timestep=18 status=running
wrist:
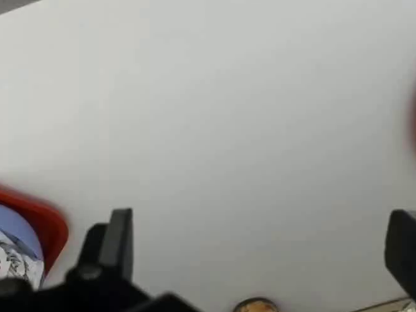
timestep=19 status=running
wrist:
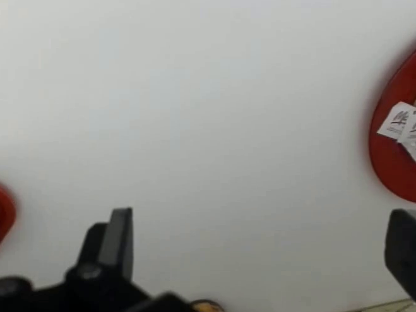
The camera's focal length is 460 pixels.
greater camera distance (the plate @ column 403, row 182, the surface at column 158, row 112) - The plate @ column 403, row 182
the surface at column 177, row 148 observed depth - 21.6 in
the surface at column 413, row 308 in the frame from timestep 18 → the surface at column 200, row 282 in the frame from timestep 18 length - 14.1 in
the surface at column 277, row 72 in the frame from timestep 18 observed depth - 20.0 in
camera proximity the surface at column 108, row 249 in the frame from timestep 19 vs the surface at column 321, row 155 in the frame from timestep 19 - The surface at column 108, row 249 in the frame from timestep 19
